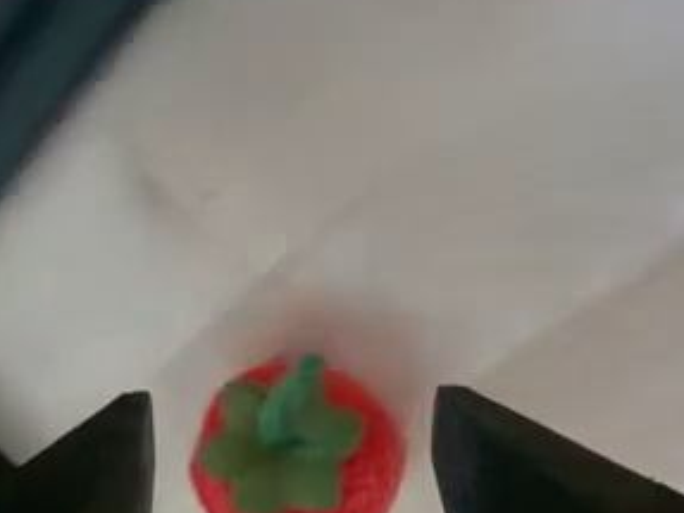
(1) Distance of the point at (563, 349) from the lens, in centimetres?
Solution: In camera coordinates, the point at (563, 349) has a depth of 15.4 centimetres.
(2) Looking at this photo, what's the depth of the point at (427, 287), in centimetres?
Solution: The distance from the camera to the point at (427, 287) is 15.2 centimetres.
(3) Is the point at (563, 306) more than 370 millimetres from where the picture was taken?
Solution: Nope
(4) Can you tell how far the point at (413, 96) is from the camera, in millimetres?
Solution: The distance between the lens and the point at (413, 96) is 140 millimetres.
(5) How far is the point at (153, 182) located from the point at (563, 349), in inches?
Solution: From the point at (153, 182) to the point at (563, 349) it is 3.3 inches.
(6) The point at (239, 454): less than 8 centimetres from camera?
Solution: Nope
